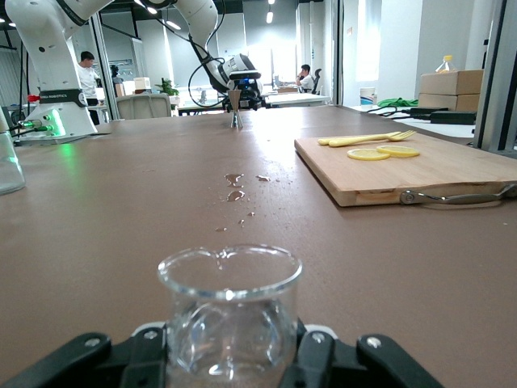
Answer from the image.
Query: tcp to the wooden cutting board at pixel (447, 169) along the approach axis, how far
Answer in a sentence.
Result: The forward distance from the fingertips along the approach axis to the wooden cutting board is 0.200 m.
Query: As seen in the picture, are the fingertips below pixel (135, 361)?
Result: No.
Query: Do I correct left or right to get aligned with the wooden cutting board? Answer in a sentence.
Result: Measured against the claw, the wooden cutting board lies right.
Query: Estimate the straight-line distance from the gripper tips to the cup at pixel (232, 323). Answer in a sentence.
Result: The cup at pixel (232, 323) lies roughly 0.046 m from the fingertips.
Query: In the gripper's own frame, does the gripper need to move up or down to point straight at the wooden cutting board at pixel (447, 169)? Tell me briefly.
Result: Move the gripper up.
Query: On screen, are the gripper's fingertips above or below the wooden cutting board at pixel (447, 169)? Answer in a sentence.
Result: The gripper's fingertips appear below the wooden cutting board at pixel (447, 169) in the photo.
